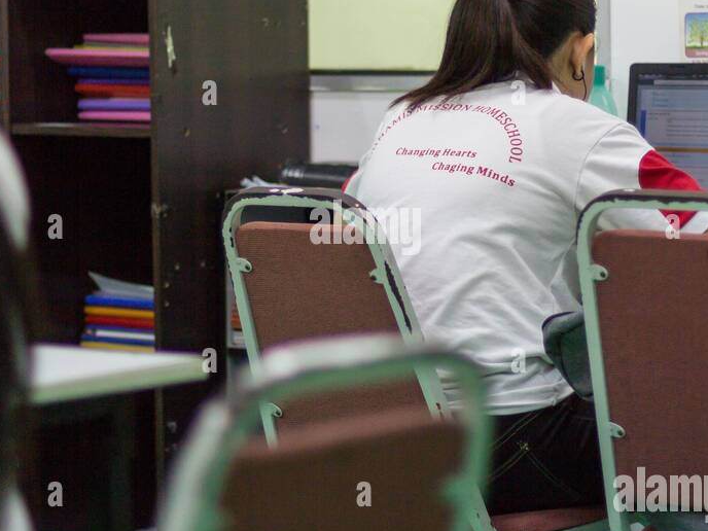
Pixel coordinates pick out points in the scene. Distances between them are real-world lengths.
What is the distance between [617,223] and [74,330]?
1.65 meters

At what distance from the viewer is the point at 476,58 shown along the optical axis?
97.3 inches

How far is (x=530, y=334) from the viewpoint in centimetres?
233

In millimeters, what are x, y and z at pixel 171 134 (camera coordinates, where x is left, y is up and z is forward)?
(347, 250, 3219)

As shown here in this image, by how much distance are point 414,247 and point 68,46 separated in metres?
1.42

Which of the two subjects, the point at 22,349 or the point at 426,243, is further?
the point at 426,243

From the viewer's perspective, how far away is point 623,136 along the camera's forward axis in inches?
91.7

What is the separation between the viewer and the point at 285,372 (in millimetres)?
840

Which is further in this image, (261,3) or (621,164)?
(261,3)

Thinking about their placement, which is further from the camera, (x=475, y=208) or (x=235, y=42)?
(x=235, y=42)

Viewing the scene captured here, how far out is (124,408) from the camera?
1718 mm

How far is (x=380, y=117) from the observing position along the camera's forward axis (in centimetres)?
364

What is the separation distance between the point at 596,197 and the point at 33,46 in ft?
5.35

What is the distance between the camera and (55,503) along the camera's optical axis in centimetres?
371

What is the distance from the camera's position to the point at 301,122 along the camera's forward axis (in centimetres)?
356

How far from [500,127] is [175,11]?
1.06 metres

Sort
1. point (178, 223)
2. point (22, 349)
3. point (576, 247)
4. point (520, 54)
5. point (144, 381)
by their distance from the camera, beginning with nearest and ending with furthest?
point (22, 349) < point (144, 381) < point (576, 247) < point (520, 54) < point (178, 223)

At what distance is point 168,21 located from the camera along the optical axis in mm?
3201

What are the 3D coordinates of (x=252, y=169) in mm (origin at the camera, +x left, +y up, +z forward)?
(204, 194, 3413)

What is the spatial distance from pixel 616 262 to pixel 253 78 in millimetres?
1562

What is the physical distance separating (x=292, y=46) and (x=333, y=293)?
4.59 ft

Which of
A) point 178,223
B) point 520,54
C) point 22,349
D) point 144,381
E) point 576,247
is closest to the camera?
point 22,349

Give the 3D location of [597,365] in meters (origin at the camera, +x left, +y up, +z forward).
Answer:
(-0.30, -0.12, 2.06)
